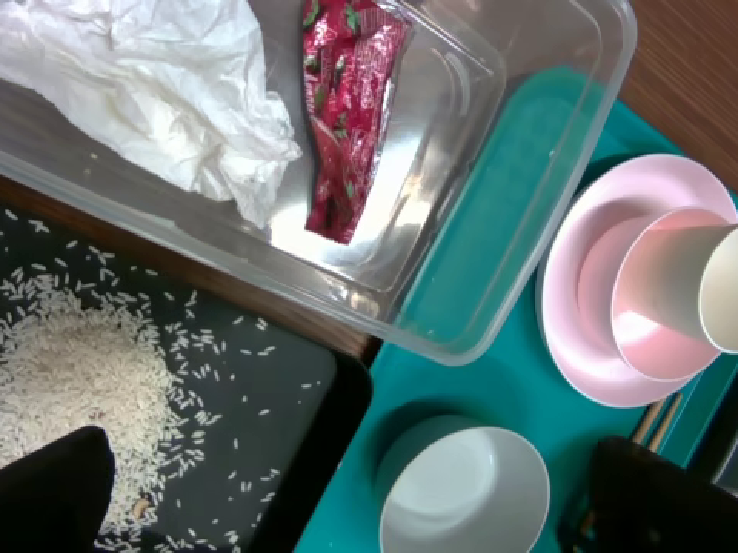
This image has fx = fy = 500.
> Which side would I find the teal tray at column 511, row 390 on relative to my fingers, left or right?
right
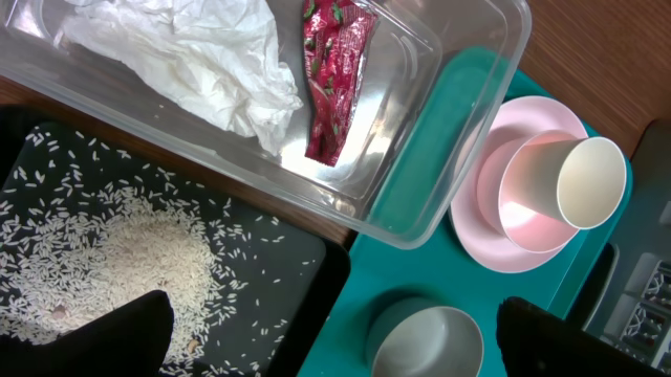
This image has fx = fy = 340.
> Which side would I find the black tray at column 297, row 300 on relative to my fingers, left or right?
left
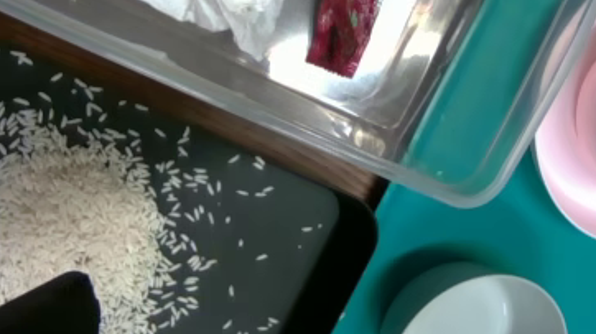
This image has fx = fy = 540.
> Which side would I find the black tray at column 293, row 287 on relative to my fingers, left or right?
left
